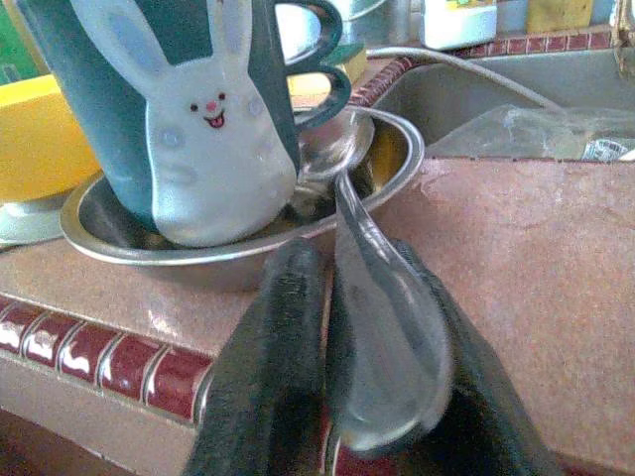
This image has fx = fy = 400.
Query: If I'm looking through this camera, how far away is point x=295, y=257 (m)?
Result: It's 0.087 meters away.
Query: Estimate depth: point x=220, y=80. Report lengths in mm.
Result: I'd say 120 millimeters.
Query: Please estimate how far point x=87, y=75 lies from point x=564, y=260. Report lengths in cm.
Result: Roughly 15.9 centimeters in a straight line.
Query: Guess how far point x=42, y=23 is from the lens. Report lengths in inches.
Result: It's about 4.4 inches away.
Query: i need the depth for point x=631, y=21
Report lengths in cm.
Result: Somewhere near 40.5 centimeters.
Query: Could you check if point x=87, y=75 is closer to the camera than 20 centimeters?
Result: yes
